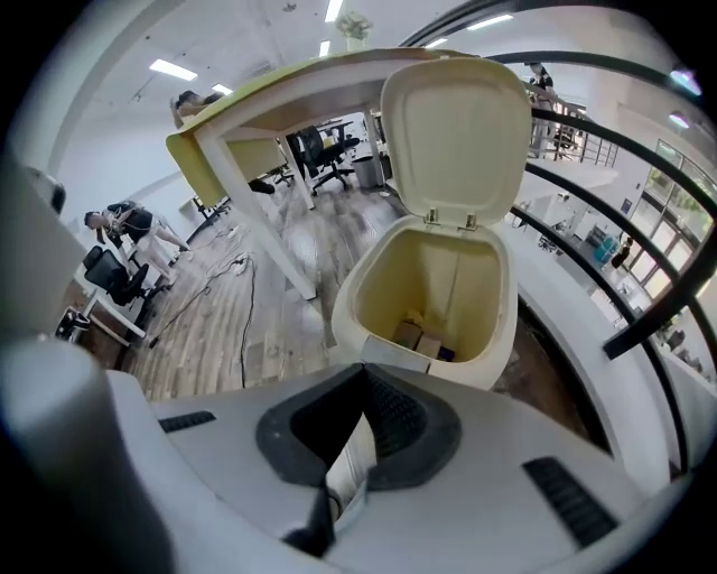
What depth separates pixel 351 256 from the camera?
916 millimetres

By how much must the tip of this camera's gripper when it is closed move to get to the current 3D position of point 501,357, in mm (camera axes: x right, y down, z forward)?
(145, 21, 26)

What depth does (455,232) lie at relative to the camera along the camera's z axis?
26.0 cm

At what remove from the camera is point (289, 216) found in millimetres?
1565

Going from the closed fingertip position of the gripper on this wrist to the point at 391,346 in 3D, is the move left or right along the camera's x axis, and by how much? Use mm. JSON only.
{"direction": "right", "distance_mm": 36}

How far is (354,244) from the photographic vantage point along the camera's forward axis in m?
0.979

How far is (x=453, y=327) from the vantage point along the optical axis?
17.41 inches

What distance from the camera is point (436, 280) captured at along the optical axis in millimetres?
387

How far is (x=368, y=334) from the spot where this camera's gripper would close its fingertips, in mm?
70

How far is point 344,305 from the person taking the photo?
0.683ft

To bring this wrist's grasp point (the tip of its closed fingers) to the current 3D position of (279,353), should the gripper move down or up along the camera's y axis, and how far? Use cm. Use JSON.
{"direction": "down", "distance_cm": 24.0}

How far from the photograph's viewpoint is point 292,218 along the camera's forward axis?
4.985ft

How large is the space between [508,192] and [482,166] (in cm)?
5.0

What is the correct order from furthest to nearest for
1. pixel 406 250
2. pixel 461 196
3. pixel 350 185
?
pixel 350 185 > pixel 406 250 > pixel 461 196

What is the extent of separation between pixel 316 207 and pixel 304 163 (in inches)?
24.19

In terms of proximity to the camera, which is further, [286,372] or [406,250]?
[286,372]

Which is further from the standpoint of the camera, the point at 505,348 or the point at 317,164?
the point at 317,164

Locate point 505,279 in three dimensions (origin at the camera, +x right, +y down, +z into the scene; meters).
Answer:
(0.178, -0.004, 0.173)

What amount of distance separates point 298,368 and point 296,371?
0.015 m

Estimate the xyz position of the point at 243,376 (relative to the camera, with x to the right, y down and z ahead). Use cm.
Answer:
(-51.7, 40.4, 58.7)

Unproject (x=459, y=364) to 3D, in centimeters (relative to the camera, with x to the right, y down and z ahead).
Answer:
(9.4, 7.9, 14.1)

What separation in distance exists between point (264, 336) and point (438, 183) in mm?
844

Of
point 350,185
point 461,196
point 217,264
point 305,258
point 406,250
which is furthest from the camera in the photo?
point 350,185

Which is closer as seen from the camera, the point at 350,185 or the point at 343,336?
the point at 343,336

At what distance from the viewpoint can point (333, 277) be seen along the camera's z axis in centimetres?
84.1

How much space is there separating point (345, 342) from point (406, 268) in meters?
0.235

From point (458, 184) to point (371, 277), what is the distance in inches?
7.74
